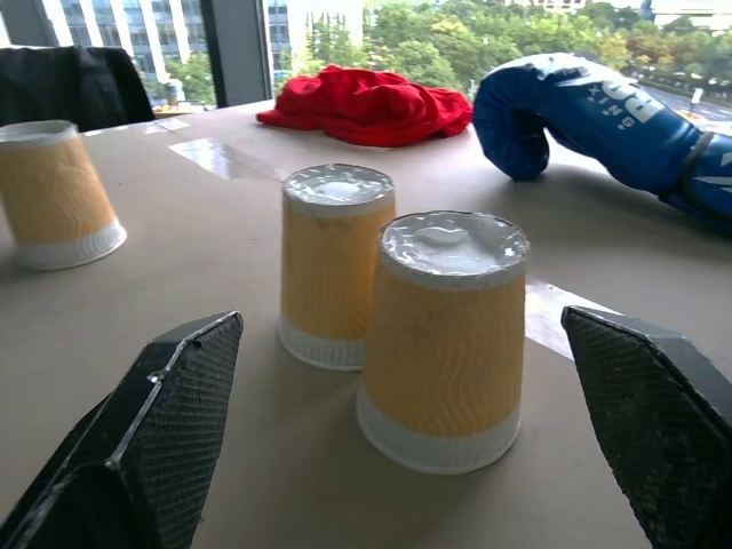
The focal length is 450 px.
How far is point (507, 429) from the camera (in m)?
0.173
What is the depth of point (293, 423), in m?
0.189
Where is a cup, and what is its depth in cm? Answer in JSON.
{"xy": [438, 403], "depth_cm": 16.0}
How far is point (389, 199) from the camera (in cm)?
20.2
